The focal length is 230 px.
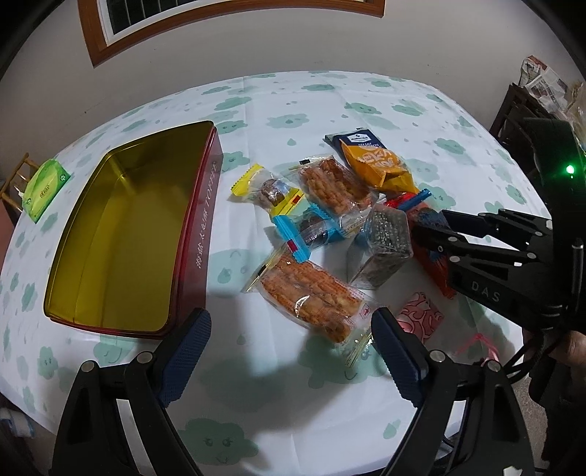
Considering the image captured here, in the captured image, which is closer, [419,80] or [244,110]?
[244,110]

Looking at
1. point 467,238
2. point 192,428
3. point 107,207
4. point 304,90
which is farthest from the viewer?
point 304,90

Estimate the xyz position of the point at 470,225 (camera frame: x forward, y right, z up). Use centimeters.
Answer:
(15.0, 15.5, 2.1)

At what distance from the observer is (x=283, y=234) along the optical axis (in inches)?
6.89

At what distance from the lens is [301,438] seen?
11.7 cm

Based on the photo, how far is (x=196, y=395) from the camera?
132 mm

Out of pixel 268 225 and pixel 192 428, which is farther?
pixel 268 225

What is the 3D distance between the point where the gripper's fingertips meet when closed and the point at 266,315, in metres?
0.042

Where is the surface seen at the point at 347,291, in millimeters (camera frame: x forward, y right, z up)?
(157, 40, -30)

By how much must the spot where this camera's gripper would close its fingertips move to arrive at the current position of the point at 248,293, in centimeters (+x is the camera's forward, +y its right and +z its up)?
(4.3, -3.5, 0.0)

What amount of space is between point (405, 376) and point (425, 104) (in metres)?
0.557

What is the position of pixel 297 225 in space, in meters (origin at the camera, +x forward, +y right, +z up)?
(0.177, 0.004, 0.019)

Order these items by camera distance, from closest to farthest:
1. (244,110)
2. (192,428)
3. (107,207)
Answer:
1. (192,428)
2. (107,207)
3. (244,110)

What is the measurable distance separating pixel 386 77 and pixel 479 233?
1.847 feet

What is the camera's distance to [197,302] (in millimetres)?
152

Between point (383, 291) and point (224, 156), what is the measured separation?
9.37 inches

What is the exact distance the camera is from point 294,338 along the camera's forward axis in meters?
0.156

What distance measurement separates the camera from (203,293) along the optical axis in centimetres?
16.9

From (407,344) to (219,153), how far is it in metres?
0.257

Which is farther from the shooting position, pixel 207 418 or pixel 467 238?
pixel 467 238

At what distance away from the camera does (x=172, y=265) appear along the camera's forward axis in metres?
0.186

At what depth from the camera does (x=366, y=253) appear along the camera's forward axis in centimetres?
13.8

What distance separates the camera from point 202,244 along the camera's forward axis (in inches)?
6.92

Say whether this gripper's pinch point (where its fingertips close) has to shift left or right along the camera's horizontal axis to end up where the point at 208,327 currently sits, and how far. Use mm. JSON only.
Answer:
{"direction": "left", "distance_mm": 43}

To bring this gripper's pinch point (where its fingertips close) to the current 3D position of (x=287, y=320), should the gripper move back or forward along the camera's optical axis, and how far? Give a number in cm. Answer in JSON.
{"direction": "forward", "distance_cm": 3.2}

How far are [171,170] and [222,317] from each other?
0.667ft

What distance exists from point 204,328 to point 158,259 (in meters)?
0.126
